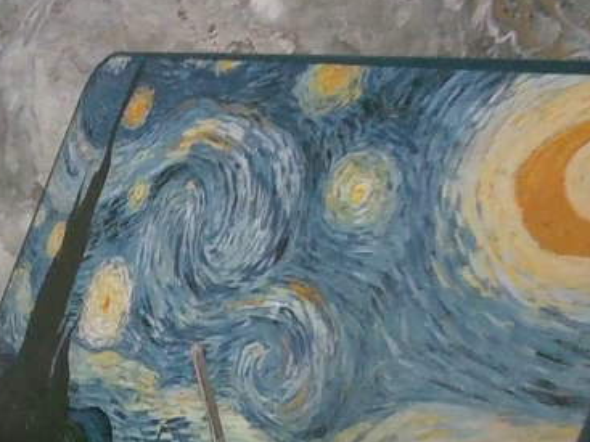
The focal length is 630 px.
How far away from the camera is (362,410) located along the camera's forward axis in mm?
97

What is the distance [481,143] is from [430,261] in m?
0.02

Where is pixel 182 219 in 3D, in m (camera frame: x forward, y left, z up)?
(0.143, 0.026, 0.000)

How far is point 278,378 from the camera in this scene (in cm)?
11.0

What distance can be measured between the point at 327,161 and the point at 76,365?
0.09 m

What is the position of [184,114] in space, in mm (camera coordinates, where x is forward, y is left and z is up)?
(156, 28, 26)

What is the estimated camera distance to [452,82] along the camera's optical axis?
107 mm

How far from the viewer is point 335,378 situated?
4.04 inches

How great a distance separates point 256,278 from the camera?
4.79 inches

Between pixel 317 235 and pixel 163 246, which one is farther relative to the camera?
pixel 163 246

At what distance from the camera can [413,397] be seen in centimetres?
9.3

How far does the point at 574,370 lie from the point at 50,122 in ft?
1.25

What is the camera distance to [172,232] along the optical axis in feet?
0.47

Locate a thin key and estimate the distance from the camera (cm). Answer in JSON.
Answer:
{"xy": [209, 399], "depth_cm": 11.5}

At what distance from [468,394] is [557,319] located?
1.5cm

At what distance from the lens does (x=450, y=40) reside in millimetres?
208

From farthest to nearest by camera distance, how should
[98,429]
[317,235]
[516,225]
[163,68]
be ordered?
1. [163,68]
2. [98,429]
3. [317,235]
4. [516,225]

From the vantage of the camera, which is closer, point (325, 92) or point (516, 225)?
point (516, 225)
